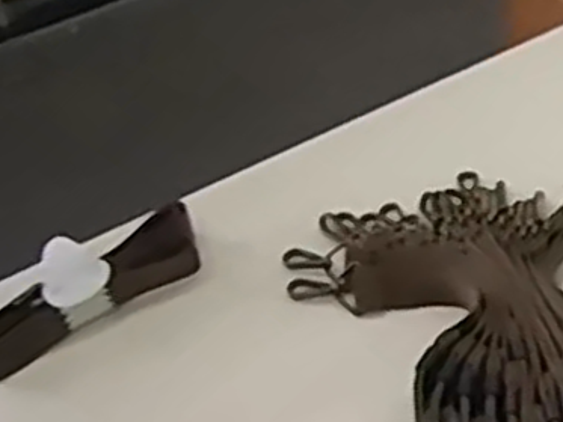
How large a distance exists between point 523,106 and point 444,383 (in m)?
0.30

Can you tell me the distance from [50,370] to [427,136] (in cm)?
36.7

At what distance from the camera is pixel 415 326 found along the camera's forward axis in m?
0.76

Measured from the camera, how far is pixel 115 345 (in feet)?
2.64

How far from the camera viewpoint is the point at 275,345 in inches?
30.82

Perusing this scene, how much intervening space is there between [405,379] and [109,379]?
222 mm

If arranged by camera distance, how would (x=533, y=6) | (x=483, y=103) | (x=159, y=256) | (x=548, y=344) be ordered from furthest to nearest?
(x=533, y=6) → (x=483, y=103) → (x=159, y=256) → (x=548, y=344)

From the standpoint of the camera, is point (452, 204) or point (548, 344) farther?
point (452, 204)

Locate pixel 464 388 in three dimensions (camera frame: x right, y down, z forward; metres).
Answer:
(0.128, 0.125, 0.717)

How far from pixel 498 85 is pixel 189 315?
1.148 ft

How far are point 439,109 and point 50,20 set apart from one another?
5.733 feet

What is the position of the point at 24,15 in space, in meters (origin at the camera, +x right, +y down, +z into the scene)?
(-0.585, -0.447, 2.379)

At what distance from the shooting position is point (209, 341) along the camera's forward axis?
0.79 meters

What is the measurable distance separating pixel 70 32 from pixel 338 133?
5.186 feet

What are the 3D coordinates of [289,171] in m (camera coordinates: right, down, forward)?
(0.007, -0.035, 0.906)

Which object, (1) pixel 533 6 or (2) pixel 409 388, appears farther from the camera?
(1) pixel 533 6

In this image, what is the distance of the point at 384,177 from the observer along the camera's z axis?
0.88 metres

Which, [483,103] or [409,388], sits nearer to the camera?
[409,388]

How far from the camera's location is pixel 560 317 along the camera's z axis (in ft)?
2.41

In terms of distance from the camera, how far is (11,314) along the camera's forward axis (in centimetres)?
78.3

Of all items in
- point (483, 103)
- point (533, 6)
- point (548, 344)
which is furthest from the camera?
point (533, 6)

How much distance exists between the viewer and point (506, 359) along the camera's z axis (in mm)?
720

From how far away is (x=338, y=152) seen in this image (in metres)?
0.90
